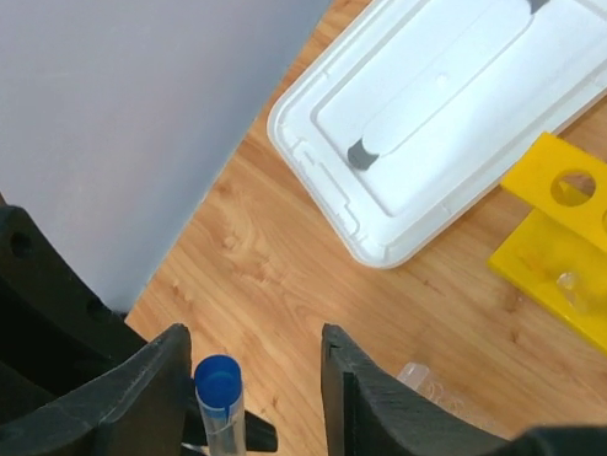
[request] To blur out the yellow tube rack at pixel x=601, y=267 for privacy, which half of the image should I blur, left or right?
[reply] right
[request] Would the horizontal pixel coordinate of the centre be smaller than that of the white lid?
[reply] yes
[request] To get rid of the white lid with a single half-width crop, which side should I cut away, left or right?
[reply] right
